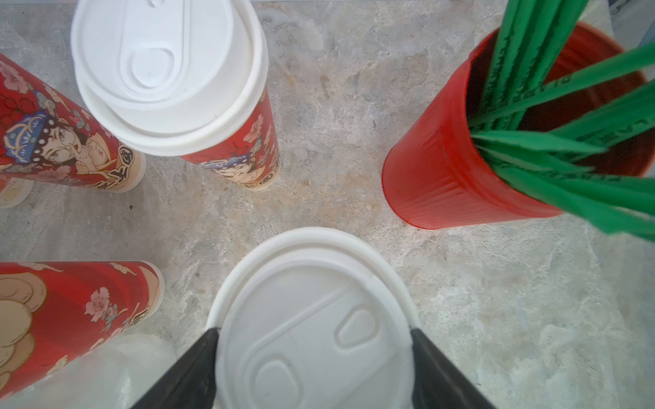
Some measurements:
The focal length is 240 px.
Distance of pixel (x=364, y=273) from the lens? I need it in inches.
3.5
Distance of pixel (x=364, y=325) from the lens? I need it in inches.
3.4
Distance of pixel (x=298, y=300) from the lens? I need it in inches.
3.5
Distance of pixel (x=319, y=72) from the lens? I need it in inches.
11.8
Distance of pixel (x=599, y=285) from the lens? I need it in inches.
11.0
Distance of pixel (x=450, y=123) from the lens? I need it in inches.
5.6
